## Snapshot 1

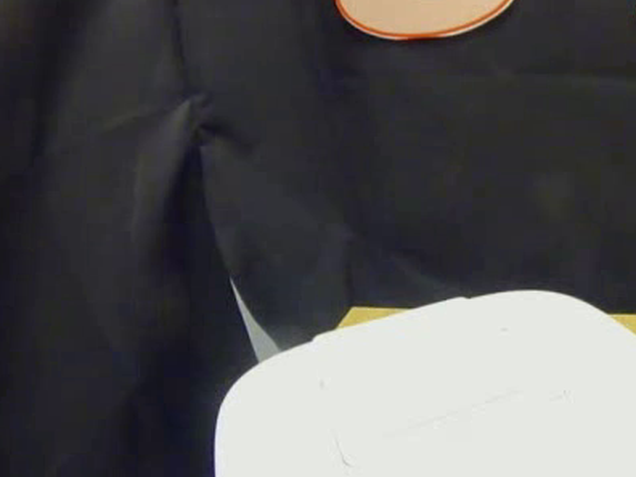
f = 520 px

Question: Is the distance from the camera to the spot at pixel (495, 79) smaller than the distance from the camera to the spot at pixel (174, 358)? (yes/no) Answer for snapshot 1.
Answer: Yes.

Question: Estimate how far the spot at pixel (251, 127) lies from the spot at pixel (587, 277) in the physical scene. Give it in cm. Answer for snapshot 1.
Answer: 58.8 centimetres.

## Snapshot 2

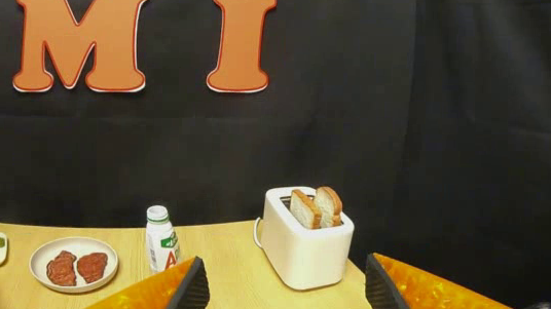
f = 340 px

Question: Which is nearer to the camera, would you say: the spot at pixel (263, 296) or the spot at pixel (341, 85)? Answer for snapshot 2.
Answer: The spot at pixel (263, 296).

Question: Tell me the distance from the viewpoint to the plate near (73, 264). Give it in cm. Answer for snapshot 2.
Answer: 57.3 centimetres.

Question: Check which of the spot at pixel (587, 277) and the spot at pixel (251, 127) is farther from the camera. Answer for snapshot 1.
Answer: The spot at pixel (251, 127).

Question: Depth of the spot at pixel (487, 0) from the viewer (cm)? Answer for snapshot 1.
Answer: 56.2 centimetres.

